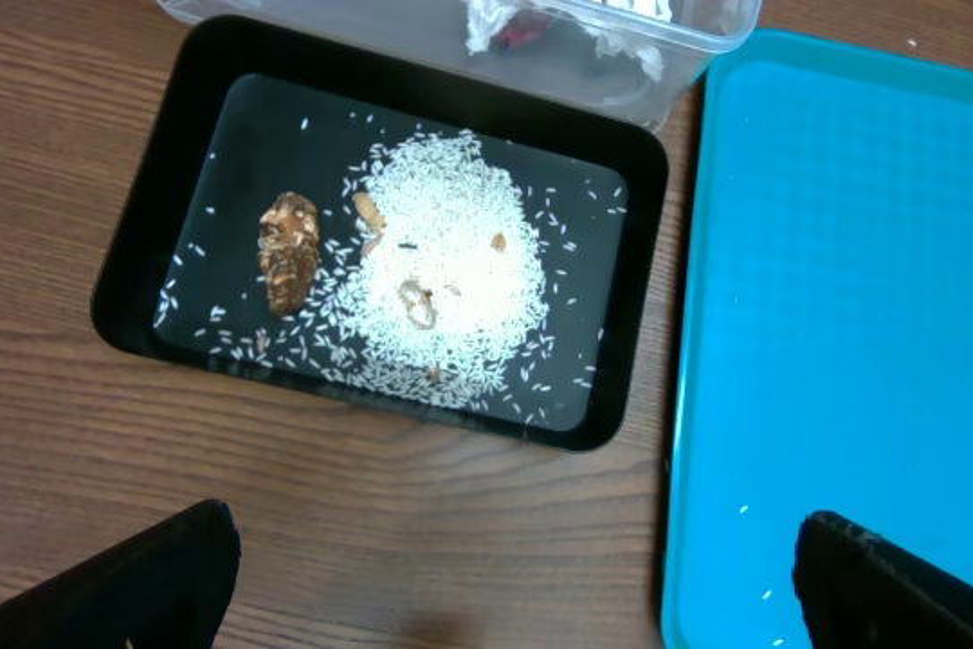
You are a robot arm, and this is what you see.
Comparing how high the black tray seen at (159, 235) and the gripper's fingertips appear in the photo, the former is higher.
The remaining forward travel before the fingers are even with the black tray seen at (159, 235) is 0.231 m.
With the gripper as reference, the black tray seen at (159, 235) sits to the left.
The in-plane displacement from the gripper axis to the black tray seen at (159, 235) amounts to 0.193 m left and 0.021 m down.
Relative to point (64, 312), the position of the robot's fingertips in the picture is lower.
